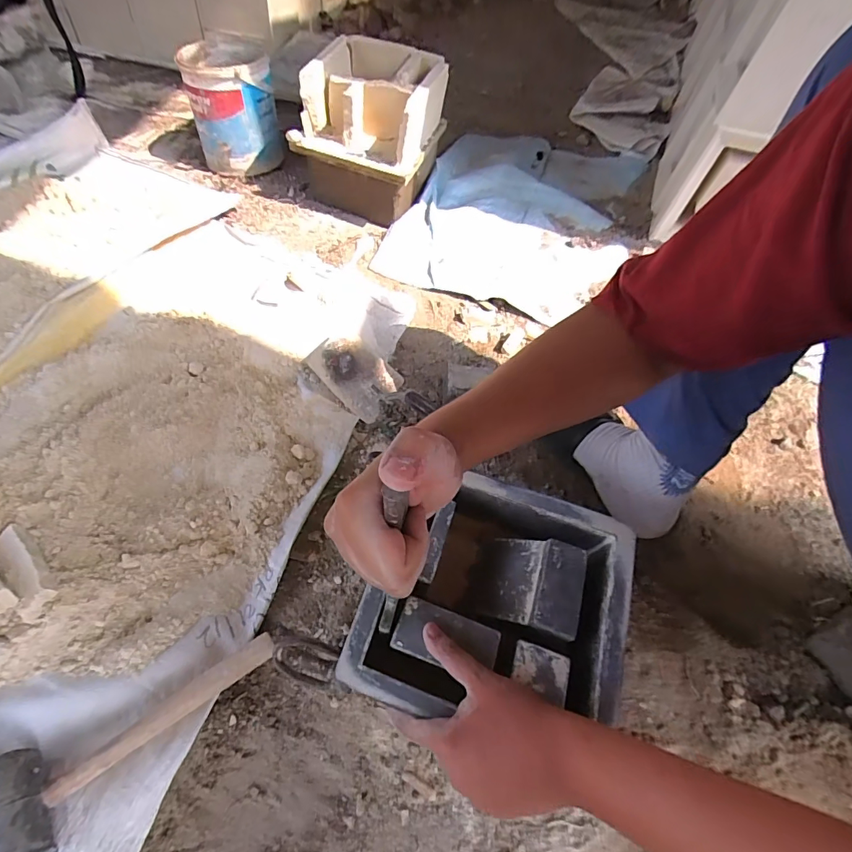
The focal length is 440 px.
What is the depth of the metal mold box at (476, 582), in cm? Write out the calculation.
Endpoints: (358, 603), (631, 601)
Physical size ~ 28.5 cm
Size in pixels = sqrt((631 - 358)**2 + (603 - 601)**2) = 273 px
Depth = focal length * physical size / size in pixels = 440 * 28.5 / 273 = 45.9 cm
